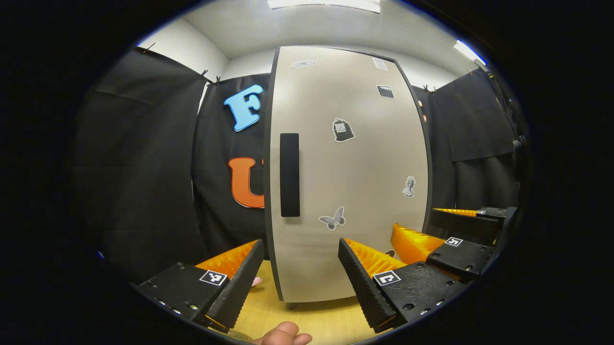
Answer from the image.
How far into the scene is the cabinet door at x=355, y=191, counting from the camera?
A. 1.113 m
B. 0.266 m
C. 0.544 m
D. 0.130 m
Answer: B. 0.266 m
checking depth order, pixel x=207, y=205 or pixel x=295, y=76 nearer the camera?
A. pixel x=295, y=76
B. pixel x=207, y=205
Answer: A. pixel x=295, y=76
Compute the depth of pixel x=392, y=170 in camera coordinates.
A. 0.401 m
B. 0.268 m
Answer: B. 0.268 m
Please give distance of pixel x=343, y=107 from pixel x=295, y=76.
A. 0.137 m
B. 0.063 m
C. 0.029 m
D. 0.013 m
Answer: A. 0.137 m
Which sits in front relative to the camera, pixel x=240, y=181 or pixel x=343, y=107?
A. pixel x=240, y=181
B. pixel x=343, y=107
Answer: B. pixel x=343, y=107
